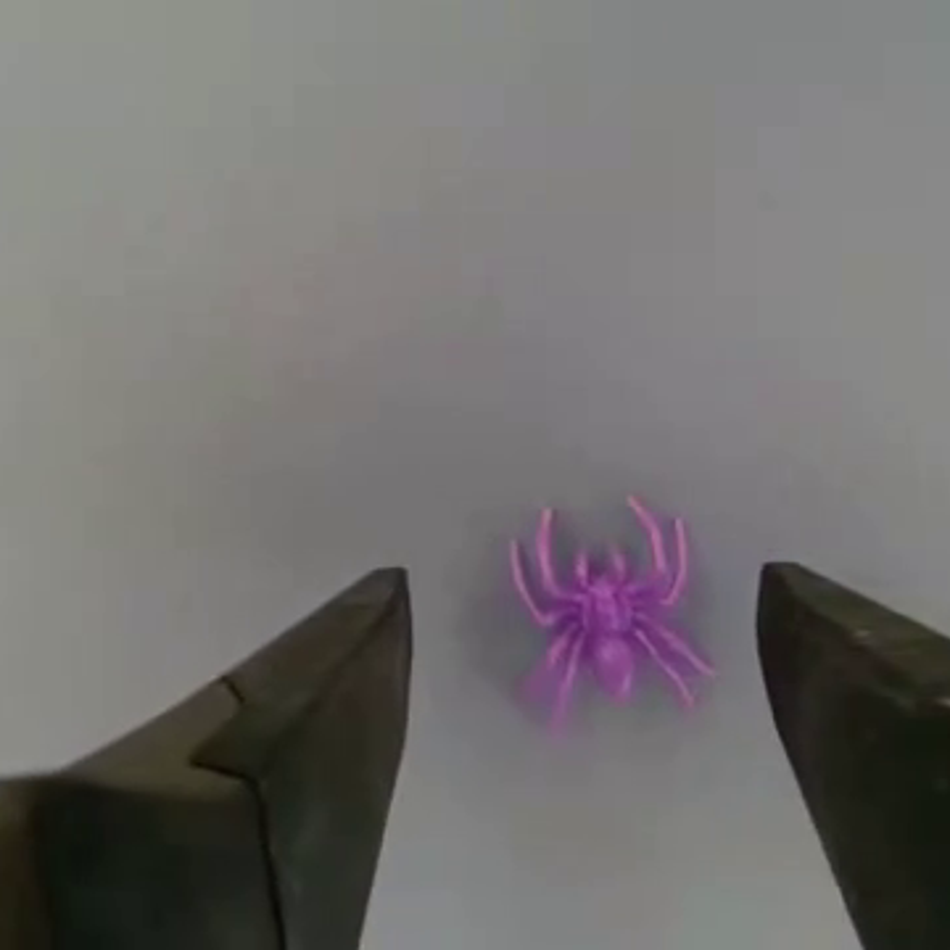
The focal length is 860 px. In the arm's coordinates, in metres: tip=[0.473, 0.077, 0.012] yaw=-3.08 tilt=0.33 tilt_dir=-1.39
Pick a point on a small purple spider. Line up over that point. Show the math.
Small purple spider: pixel (602, 629)
Spot straight below the gripper: (580, 605)
Gap right in the image ≈ 0.003 m
Gap up in the image ≈ -0.003 m
Image right, in the arm's axes = (cos(yaw), sin(yaw)) = (cos(-3.08), sin(-3.08)) = (-0.998, -0.062)
Image up, in the arm's axes = (-sin(yaw), cos(yaw)) = (0.062, -0.998)
Move = gap right × image right + gap up × image up = 0.003 × (-0.998, -0.062) + (-0.003) × (0.062, -0.998) = (-0.003, 0.003) m
Goal = tip + move = (0.473, 0.077) + (-0.003, 0.003) = (0.470, 0.080) m
Distance to move = √((-0.003)² + 0.003²) = 0.004 m
Lined up already (within 0.02 m)? 0.004 < 0.02, so yes
